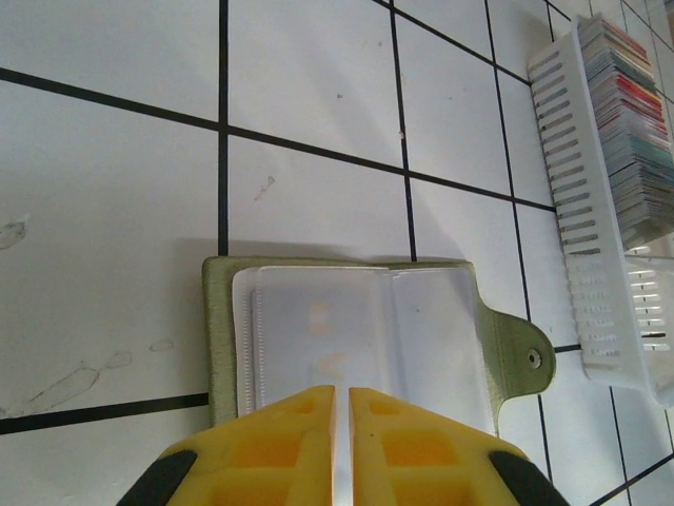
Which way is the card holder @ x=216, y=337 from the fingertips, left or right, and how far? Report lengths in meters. 0.040 m left
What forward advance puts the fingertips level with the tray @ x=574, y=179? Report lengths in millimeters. About 213 mm
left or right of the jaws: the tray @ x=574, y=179 Right
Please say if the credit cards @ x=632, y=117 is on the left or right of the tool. Right
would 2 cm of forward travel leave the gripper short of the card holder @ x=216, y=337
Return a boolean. True
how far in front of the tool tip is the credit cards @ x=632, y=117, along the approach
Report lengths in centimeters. About 21.8 cm
